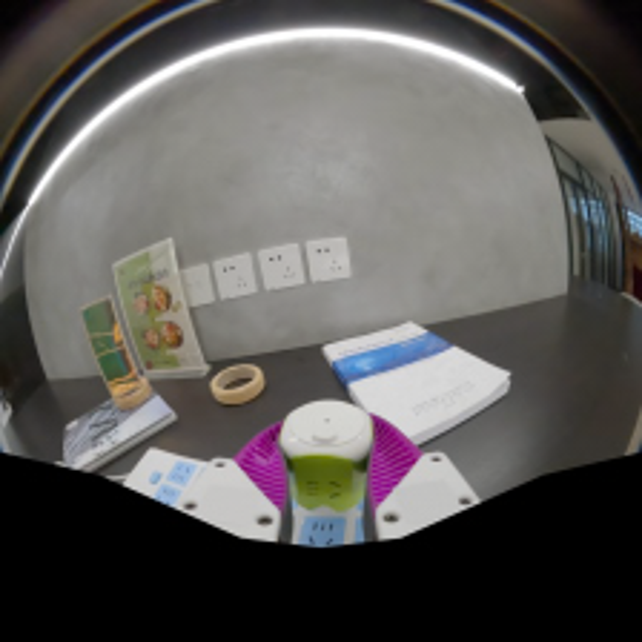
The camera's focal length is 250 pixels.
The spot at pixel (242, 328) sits 557 millimeters from the camera.
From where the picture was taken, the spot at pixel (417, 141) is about 452 millimeters away.
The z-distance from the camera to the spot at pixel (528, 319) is 490 millimeters.
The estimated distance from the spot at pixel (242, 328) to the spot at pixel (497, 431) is 532 millimeters.
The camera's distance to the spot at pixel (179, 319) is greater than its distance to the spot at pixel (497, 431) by 253 millimeters.
